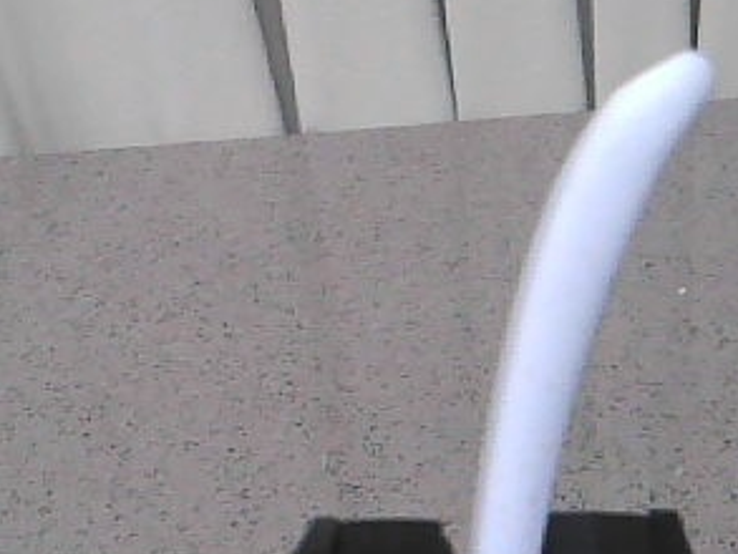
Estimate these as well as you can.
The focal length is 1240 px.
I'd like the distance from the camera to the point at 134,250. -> Roughly 67.0cm from the viewpoint.
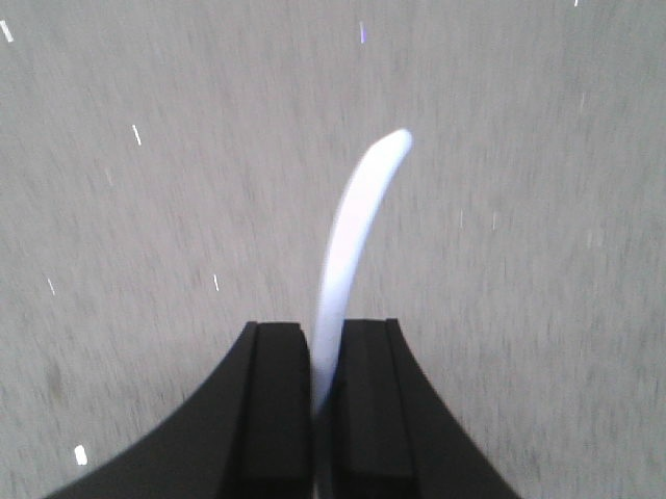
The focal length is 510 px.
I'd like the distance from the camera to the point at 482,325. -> Roughly 34.5cm from the viewpoint.
